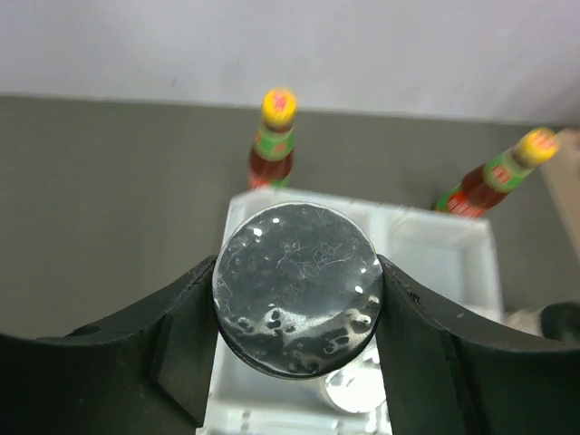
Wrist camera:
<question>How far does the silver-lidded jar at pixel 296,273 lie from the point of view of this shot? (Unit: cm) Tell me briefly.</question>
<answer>It's 11.2 centimetres away.</answer>
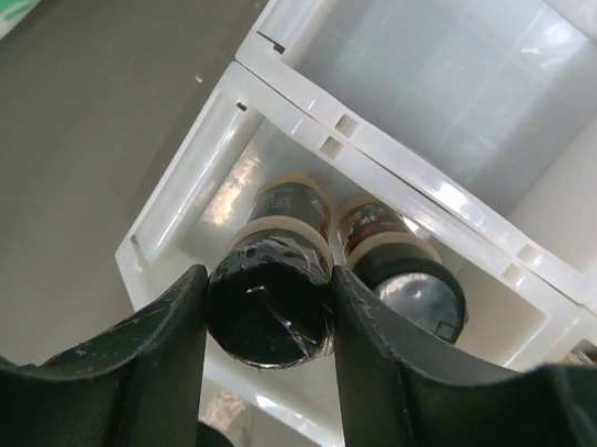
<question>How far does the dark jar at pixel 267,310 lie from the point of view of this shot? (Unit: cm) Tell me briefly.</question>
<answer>It's 12.8 centimetres away.</answer>
